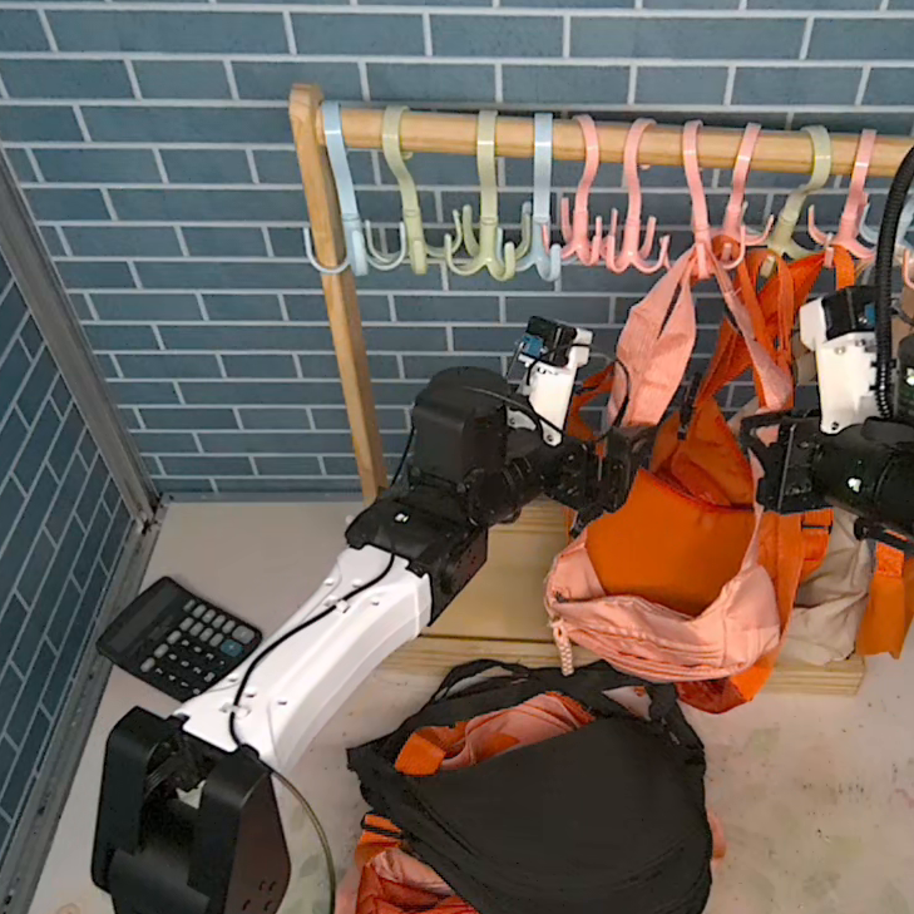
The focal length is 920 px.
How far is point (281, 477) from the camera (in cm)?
124.8
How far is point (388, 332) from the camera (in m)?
1.066
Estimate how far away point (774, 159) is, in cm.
69.4
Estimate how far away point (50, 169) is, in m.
0.921
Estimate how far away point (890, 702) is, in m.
1.040
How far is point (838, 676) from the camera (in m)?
1.009
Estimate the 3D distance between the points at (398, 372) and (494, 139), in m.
0.450
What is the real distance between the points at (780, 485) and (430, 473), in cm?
24.0
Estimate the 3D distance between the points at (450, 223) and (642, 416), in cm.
23.1
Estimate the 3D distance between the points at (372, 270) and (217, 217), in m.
0.291
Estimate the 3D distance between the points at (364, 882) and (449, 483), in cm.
34.2
